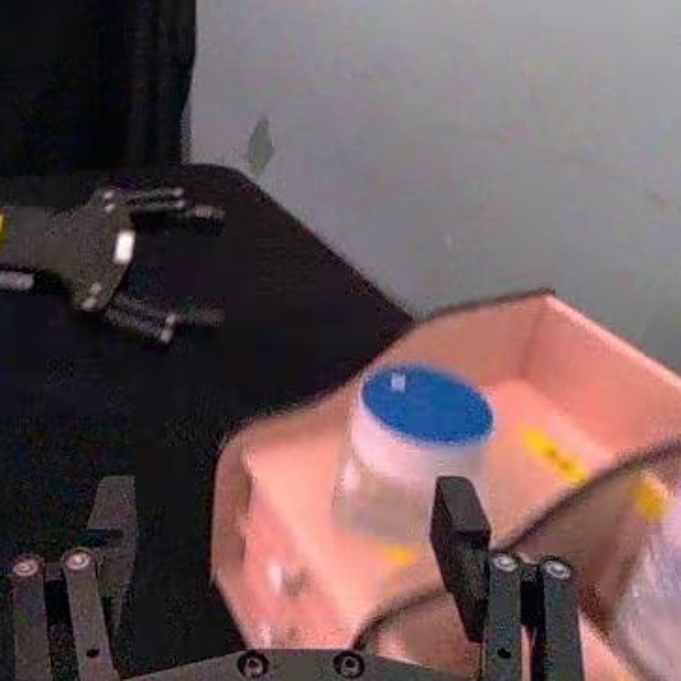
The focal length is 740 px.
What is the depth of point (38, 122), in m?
0.960
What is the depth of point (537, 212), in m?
0.498
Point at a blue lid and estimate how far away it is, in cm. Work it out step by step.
Pixel: (419, 402)
Edge pixels: (365, 383), (491, 428)
Apparent size = √((491 − 365)² + (428 − 383)²) = 134 px
Physical size ≈ 5.0 cm
Depth = focal length × physical size / apparent size = 740 × 5.0 / 134 = 27.6 cm
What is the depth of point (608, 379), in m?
0.355
